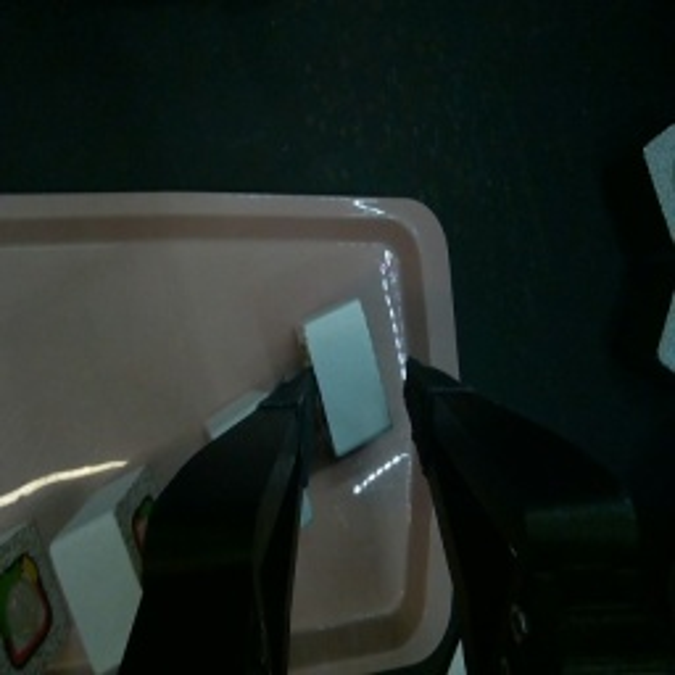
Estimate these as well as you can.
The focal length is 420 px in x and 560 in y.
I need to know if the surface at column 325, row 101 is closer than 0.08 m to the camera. no
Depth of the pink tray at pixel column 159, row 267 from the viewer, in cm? Around 16.7 cm.
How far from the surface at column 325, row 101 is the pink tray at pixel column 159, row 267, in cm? approx 8.7 cm
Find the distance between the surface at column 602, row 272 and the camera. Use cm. The surface at column 602, row 272 sits about 19.4 cm away.
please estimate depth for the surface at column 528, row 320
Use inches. Around 7.4 in.
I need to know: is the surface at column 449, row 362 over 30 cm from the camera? no
